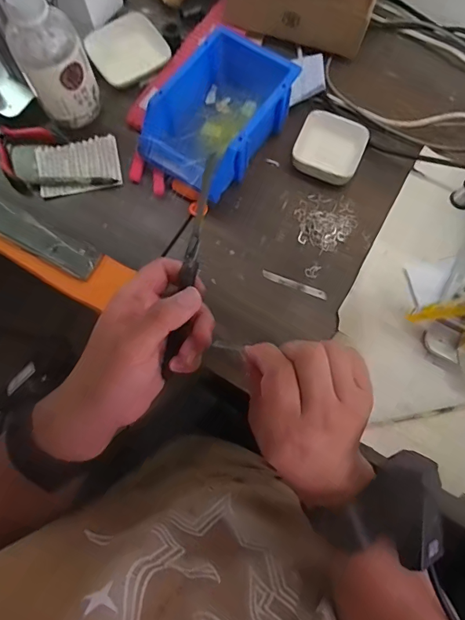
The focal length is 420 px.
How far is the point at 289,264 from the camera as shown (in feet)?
1.702

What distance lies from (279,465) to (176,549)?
11.5 centimetres

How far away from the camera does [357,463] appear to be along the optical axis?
0.317m

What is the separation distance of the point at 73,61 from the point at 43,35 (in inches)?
1.42

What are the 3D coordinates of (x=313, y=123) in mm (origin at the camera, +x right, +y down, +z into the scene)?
(103, -237, 537)

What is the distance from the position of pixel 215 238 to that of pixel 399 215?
234 millimetres

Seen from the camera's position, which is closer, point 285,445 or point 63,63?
point 285,445

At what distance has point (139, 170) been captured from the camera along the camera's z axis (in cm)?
54.6

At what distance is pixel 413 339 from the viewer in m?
0.487

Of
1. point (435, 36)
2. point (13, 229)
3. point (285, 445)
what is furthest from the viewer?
point (435, 36)

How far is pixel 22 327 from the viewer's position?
2.873 ft

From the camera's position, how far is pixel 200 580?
0.304 meters

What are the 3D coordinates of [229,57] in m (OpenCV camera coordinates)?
(-0.003, -0.324, 0.542)

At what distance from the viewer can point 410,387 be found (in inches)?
18.80

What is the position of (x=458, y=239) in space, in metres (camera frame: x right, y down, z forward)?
(0.277, -0.086, 0.518)

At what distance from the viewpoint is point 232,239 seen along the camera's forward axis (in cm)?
52.7

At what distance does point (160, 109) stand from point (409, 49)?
38.8 cm

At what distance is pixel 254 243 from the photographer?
0.528 metres

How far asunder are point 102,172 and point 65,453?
1.238 ft

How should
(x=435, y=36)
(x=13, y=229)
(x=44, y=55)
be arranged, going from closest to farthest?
(x=44, y=55), (x=13, y=229), (x=435, y=36)

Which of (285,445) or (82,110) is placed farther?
(82,110)

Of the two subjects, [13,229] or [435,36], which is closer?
[13,229]

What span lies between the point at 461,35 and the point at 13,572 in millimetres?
802
